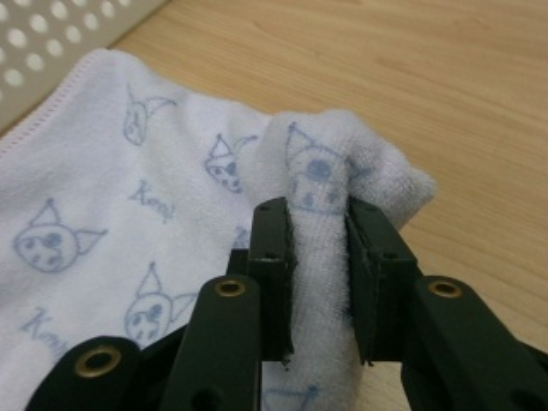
The towel at (317, 257) is at a depth of 8.8 cm.
The z-distance from the camera to the point at (420, 379) is 6.7 cm.
Seen from the camera, of the point at (136, 384) and the point at (297, 74) the further one is the point at (297, 74).
